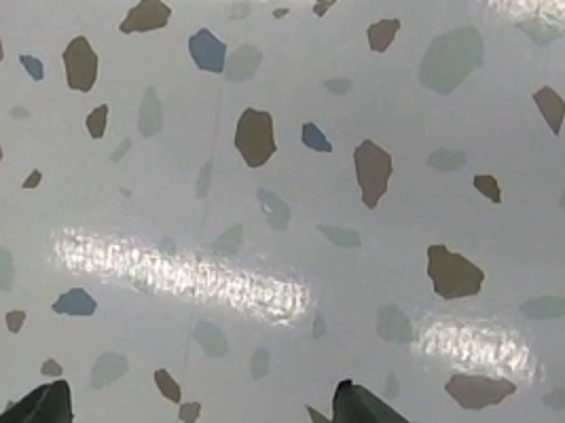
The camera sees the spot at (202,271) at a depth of 29.3 cm.
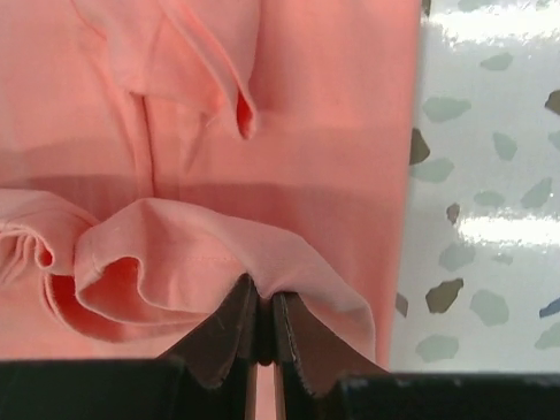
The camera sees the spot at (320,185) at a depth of 19.8 cm.
